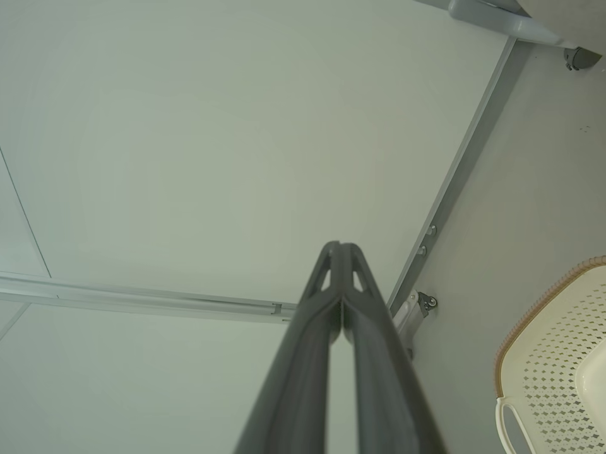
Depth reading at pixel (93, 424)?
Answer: Roughly 73.1 cm.
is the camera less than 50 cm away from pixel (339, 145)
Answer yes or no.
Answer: No.
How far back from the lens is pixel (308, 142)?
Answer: Roughly 79.1 cm.
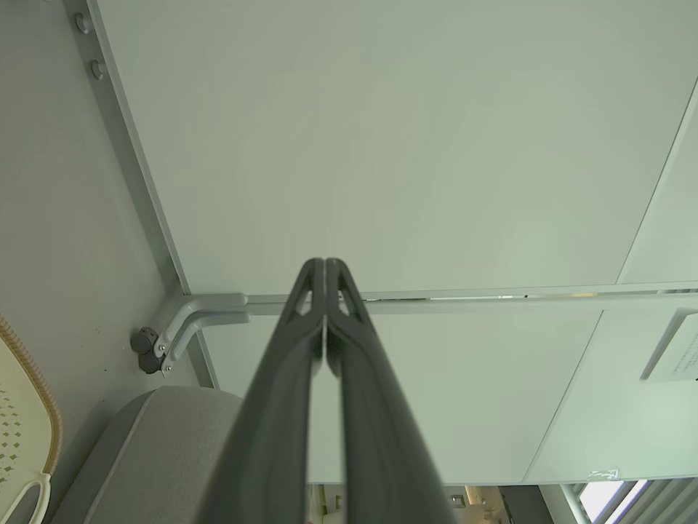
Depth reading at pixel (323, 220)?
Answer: Roughly 84.0 cm.
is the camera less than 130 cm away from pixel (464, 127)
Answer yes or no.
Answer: Yes.
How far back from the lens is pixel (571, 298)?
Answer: Roughly 99.1 cm.
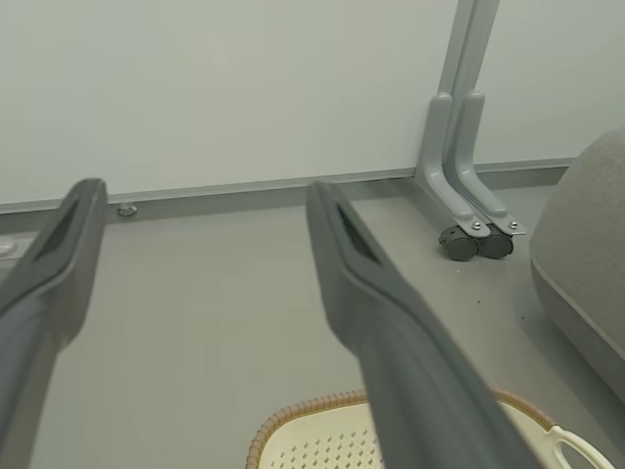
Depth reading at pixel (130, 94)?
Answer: Roughly 75.2 cm.
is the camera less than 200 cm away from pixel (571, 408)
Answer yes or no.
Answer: Yes.
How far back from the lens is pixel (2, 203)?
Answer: Roughly 78.3 cm.
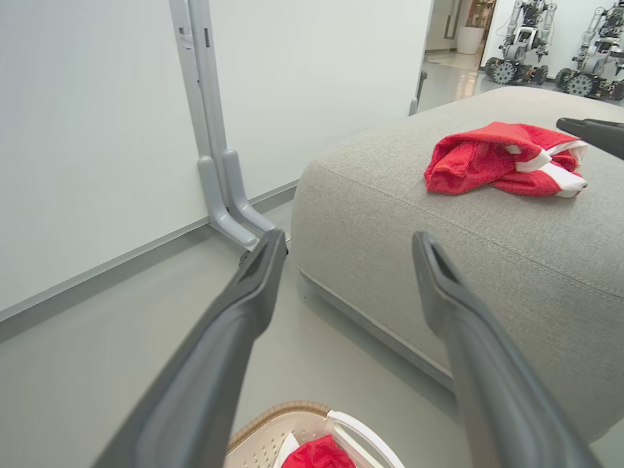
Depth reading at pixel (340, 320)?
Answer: Roughly 67.2 cm.
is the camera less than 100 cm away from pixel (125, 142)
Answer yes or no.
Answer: Yes.
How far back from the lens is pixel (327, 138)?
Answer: Roughly 105.2 cm.
